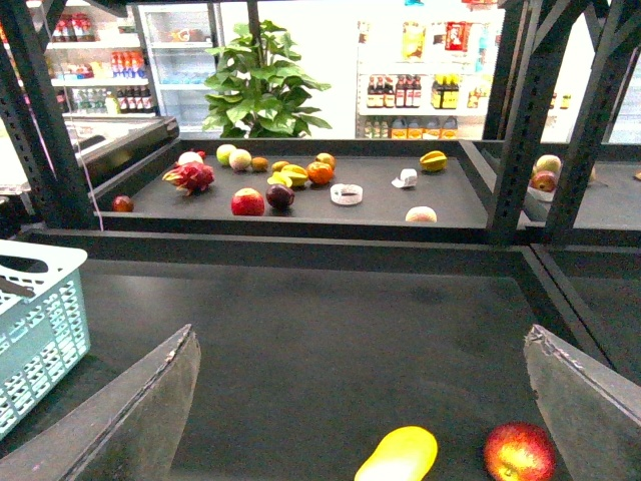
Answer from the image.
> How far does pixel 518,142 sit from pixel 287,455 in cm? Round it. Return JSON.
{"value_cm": 69}
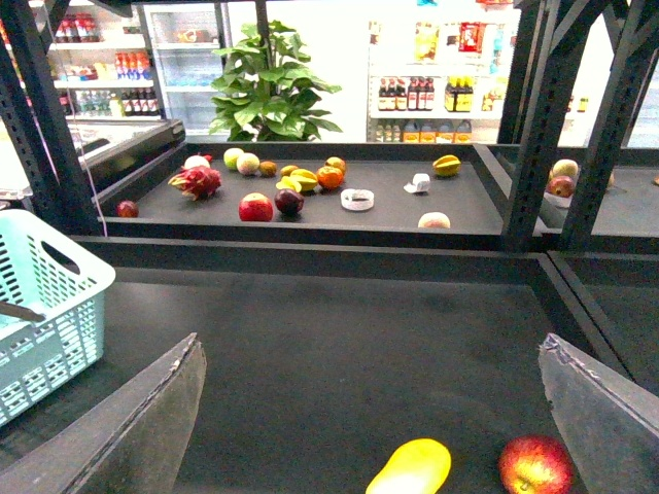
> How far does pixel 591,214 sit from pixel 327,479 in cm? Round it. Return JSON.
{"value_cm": 73}
